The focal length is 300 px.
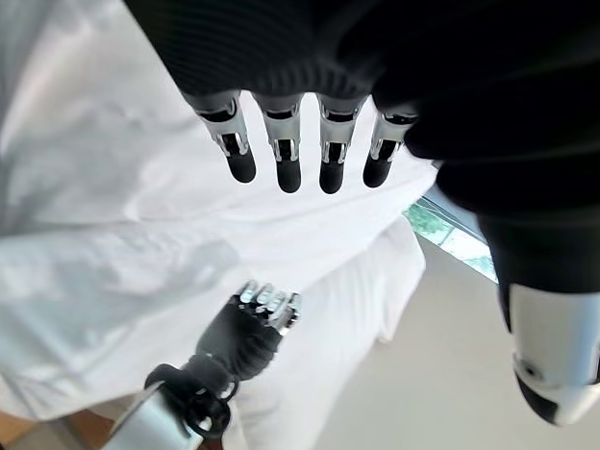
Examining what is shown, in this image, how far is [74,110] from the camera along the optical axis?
0.863ft

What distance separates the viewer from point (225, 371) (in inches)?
11.37

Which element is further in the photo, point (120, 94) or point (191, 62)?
point (120, 94)

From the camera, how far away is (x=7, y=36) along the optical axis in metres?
0.22

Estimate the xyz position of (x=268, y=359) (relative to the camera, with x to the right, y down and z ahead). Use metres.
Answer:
(-0.034, 0.147, 0.323)

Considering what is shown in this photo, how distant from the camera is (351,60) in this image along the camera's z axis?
2.45 inches

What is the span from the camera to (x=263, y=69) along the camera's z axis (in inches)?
2.85

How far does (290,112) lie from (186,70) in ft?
0.21

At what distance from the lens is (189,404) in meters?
0.25

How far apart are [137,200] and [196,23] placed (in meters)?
0.30

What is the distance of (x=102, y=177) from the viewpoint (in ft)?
0.97

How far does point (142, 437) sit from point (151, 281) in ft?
0.62

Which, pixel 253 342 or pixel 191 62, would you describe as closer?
pixel 191 62

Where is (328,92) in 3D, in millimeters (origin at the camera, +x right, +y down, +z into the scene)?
(7, -33, 78)

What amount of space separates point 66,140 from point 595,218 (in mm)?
344

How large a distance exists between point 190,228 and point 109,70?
6.97 inches

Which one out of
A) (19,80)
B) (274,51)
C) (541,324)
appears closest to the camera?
(274,51)

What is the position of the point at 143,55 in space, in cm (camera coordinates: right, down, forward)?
(-13.1, -14.2, 26.6)

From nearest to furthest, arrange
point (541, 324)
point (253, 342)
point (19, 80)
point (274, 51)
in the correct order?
point (274, 51) → point (541, 324) → point (19, 80) → point (253, 342)

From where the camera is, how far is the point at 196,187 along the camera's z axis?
34.4 cm

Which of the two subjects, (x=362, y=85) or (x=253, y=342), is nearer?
(x=362, y=85)

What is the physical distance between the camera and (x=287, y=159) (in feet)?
0.55
